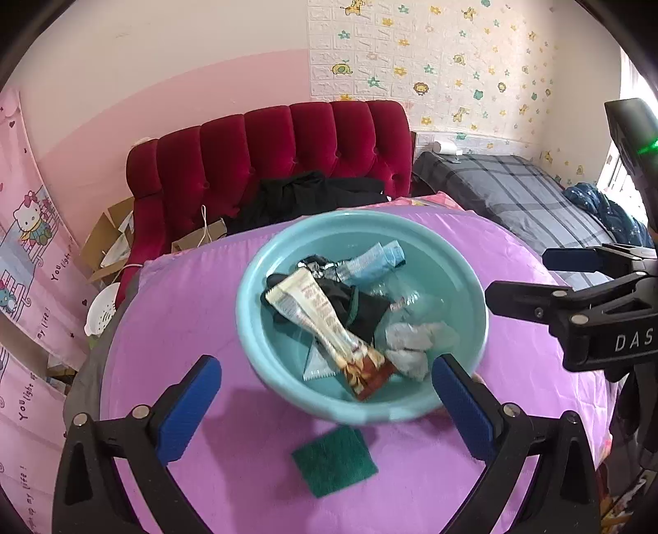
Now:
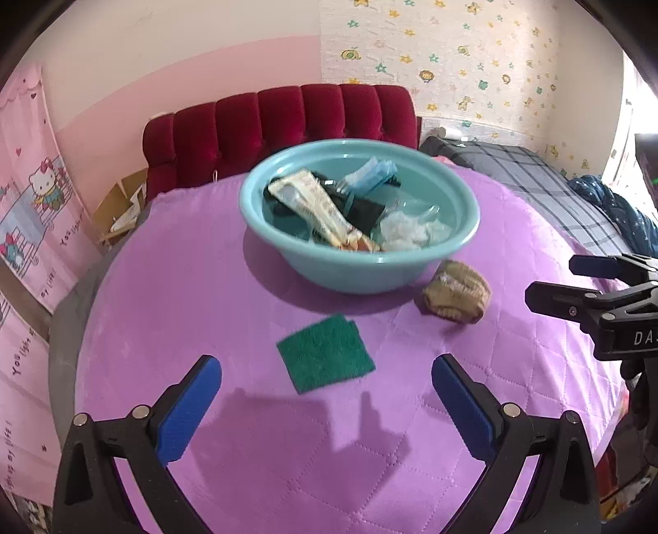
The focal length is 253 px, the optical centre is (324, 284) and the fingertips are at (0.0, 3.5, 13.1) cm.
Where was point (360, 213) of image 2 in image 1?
[365, 321]
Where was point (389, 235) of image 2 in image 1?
[394, 342]
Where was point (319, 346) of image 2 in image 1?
[329, 458]
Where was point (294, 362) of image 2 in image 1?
[309, 472]
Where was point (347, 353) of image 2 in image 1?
[354, 463]
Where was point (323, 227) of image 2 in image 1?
[328, 347]
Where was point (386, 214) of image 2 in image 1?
[391, 312]
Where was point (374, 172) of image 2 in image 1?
[380, 264]
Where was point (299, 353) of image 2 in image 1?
[312, 465]
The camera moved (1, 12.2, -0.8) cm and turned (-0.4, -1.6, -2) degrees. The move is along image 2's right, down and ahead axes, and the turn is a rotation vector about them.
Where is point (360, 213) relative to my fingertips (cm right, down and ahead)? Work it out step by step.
Same point in image 1: (365, 321)
Lens distortion: small
Without the rotation = (365, 321) rotated by (0.4, 1.6, 2) degrees = (371, 321)
Disparity in y = 321 − 213 = 108 px
Pixels from centre = 321 − 284 = 37 px
Depth = (focal length × move down − pixels from centre × move ahead) / disparity = (253 × 12.2 − 37 × (-0.8)) / 108 = (3086.6 − (-29.6)) / 108 = 3116.2 / 108 = 28.9 cm
Right of the camera ≈ 4.3 cm
Down from the camera ≈ -8.4 cm
Offset = (right, down, depth) − fingertips = (4.3, -8.4, 28.9) − (0.0, 3.5, 13.1) = (4.3, -11.9, 15.8) cm
Would closing now pinch that exact spot? no
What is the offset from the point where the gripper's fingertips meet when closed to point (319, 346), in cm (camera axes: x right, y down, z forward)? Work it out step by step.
Same point in image 1: (329, 458)
Lens distortion: too large to triangulate
Depth ≈ 22.7 cm
Right of the camera = (x − centre x) × depth / focal length = (319 − 324) × 22.7 / 253 = -0.4 cm
Down from the camera = (y − centre y) × depth / focal length = (346 − 284) × 22.7 / 253 = 5.6 cm
Offset = (right, down, depth) − fingertips = (-0.4, 5.6, 22.7) − (0.0, 3.5, 13.1) = (-0.4, 2.1, 9.6) cm
Would closing now pinch that exact spot? no
